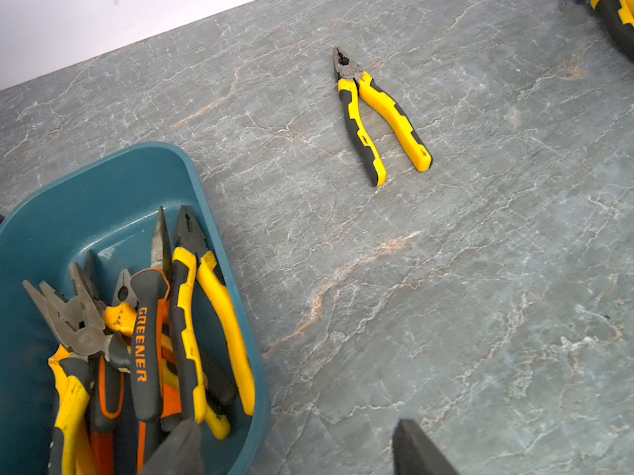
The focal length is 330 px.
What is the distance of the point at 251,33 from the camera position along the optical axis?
1.430 feet

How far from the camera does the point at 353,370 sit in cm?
22.6

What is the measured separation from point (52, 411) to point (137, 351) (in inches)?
3.70

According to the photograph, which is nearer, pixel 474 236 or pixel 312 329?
pixel 312 329

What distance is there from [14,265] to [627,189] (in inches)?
18.40

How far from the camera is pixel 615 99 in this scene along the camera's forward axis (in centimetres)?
31.4

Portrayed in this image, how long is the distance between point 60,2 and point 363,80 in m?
0.419

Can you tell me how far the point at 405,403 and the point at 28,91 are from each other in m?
0.594

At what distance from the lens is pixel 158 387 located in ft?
0.590

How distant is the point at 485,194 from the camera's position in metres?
0.282

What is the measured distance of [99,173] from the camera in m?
0.263

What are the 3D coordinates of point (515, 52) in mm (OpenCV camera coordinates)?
(196, -173, 358)

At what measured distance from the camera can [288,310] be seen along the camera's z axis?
0.251 meters

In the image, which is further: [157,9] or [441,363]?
[157,9]

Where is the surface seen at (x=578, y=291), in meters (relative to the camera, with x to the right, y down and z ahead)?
(0.174, 0.035, 0.238)

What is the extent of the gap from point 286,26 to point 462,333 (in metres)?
0.396

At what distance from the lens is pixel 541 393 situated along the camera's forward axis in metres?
0.211

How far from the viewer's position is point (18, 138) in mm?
395

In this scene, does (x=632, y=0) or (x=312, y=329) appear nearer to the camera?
(x=312, y=329)

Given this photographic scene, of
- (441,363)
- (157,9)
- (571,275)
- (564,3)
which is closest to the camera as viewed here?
(441,363)

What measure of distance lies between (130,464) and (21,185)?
0.324 metres

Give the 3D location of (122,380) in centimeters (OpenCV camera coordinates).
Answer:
(-12.8, 8.8, 20.6)

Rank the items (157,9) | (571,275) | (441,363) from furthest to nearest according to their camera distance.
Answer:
(157,9), (571,275), (441,363)
